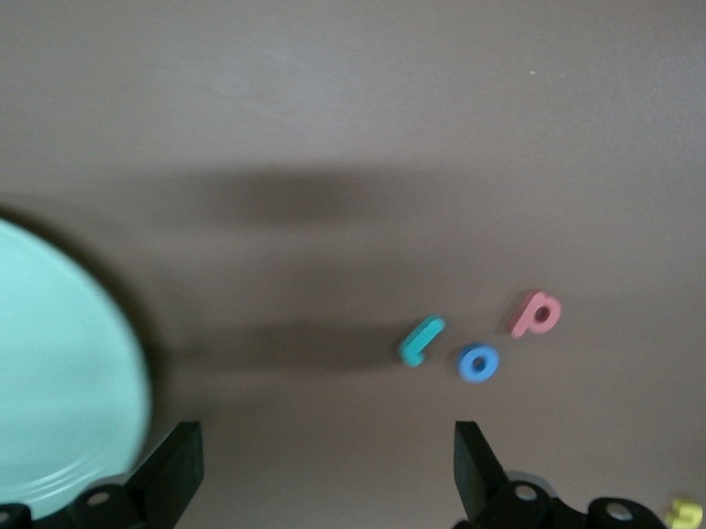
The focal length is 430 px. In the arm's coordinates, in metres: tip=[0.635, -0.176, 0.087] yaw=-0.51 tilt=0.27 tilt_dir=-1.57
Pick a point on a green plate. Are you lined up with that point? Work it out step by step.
Green plate: pixel (55, 374)
Where the gripper would land: (317, 323)
Error right in the picture ≈ -0.146 m
Error up in the picture ≈ -0.015 m
Picture right, in the arm's axes = (cos(yaw), sin(yaw)) = (cos(-0.51), sin(-0.51)) = (0.873, -0.488)
Picture up, in the arm's axes = (-sin(yaw), cos(yaw)) = (0.488, 0.873)
Move = error right × picture right + error up × picture up = -0.146 × (0.873, -0.488) + (-0.015) × (0.488, 0.873) = (-0.135, 0.058) m
Goal = tip + move = (0.635, -0.176) + (-0.135, 0.058) = (0.500, -0.118) m
Distance to move = √((-0.135)² + 0.058²) = 0.147 m
Lined up (within 0.02 m)? 0.147 ≥ 0.02, so no
